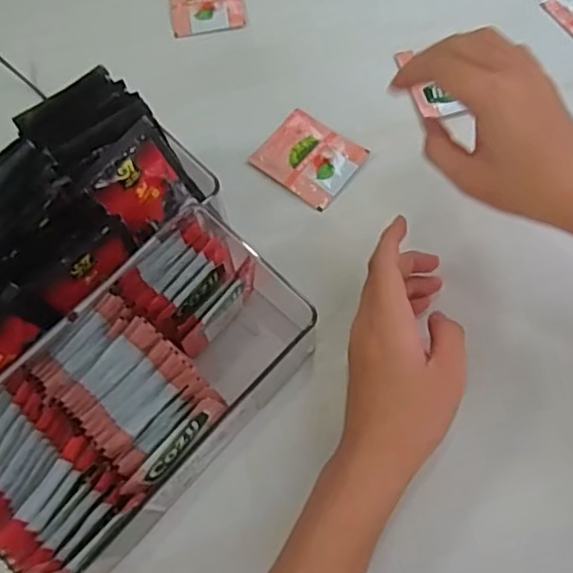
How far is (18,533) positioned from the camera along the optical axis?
1.057 ft

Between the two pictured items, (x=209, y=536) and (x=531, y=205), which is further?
(x=209, y=536)

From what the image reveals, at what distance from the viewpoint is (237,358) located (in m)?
0.414

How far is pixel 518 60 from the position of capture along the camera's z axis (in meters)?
0.331

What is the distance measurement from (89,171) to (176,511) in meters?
0.228

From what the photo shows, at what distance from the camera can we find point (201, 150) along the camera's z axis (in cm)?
48.1

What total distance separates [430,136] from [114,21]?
0.328m

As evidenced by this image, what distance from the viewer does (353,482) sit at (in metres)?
0.336

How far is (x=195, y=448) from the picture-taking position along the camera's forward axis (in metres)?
0.355

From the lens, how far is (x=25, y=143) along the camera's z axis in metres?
0.378

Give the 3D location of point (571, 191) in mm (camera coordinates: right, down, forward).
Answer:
(156, -52, 318)

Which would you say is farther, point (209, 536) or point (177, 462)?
point (209, 536)

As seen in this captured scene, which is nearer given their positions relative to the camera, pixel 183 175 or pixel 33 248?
pixel 33 248

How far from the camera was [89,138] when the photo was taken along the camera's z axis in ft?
1.261

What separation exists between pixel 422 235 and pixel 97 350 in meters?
0.238

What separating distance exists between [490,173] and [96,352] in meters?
0.247

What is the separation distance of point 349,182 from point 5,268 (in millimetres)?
252

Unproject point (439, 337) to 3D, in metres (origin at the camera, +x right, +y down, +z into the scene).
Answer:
(0.094, 0.030, 0.368)

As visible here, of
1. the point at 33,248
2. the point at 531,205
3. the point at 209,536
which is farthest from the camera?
the point at 209,536

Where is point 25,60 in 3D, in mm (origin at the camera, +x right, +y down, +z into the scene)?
(-224, -196, 520)

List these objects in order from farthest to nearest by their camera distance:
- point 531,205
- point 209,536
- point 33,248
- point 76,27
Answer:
point 76,27 → point 209,536 → point 33,248 → point 531,205

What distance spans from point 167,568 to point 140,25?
44.2 cm

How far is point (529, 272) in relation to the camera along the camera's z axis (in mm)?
417
